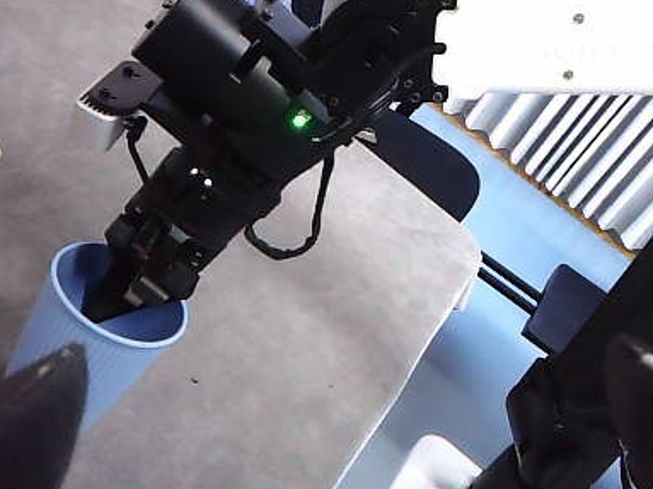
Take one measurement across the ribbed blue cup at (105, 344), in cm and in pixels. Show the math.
True size ≈ 6.7 cm
Edges: (39, 296), (142, 372)
Apparent size = √((142 - 39)² + (372 - 296)²) = 128 px
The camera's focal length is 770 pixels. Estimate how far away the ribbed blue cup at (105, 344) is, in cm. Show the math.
Depth = focal length · true size / apparent size = 770 · 6.7 / 128 = 40.3 cm
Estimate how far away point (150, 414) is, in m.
0.530
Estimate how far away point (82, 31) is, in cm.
86.1
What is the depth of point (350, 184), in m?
0.933
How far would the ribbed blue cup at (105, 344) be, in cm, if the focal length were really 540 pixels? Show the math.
Depth = focal length · true size / apparent size = 540 · 6.7 / 128 = 28.3 cm
